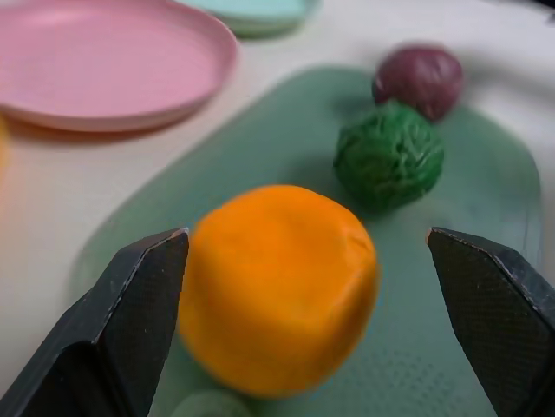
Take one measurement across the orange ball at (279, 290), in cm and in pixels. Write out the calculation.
Actual size ≈ 6.8 cm
Edges: (263, 397), (295, 186)
Size in the image = √((295 - 263)² + (397 - 186)²) = 213 px
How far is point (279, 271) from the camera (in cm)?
9.6
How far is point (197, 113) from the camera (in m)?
0.245
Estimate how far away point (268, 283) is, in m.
0.094
